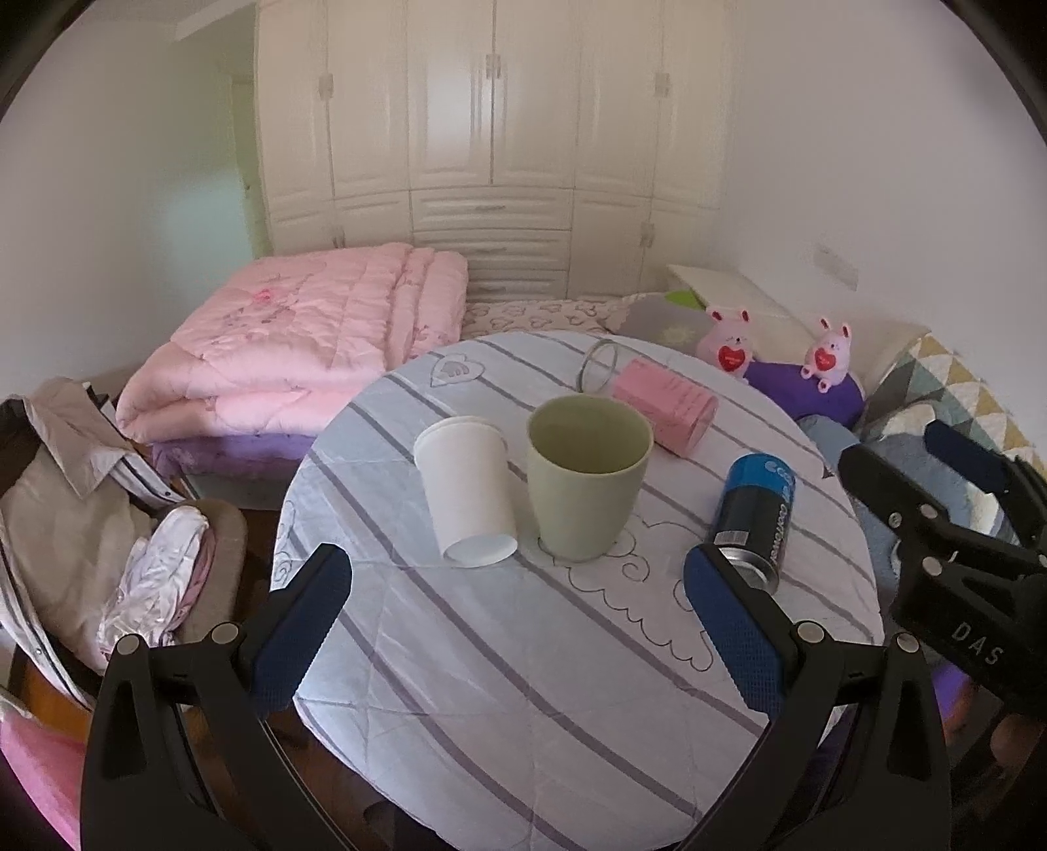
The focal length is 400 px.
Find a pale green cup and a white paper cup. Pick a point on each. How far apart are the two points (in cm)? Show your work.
Pale green cup: pixel (590, 447), depth: about 27.7 cm
White paper cup: pixel (459, 456), depth: about 27.7 cm
Difference across the image: about 9.1 cm
Depth difference = 27.7 - 27.7 = 0.0 cm
Distance = sqrt(difference across the image^2 + depth difference^2) = sqrt(9.1^2 + 0.0^2) = 9.1 cm
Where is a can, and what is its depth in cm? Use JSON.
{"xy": [750, 530], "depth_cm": 22.8}
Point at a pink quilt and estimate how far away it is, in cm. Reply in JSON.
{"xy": [296, 335], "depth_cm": 85.4}
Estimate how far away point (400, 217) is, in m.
1.720
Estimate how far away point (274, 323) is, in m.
0.900
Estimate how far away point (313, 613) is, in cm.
8.2
